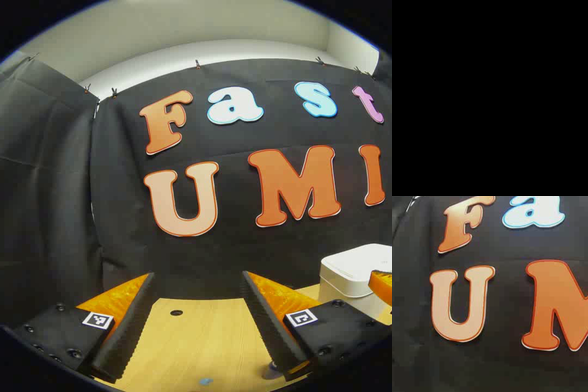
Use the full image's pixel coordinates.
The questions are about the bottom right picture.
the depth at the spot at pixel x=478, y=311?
0.676 meters
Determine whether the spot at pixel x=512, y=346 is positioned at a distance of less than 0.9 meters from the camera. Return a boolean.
true
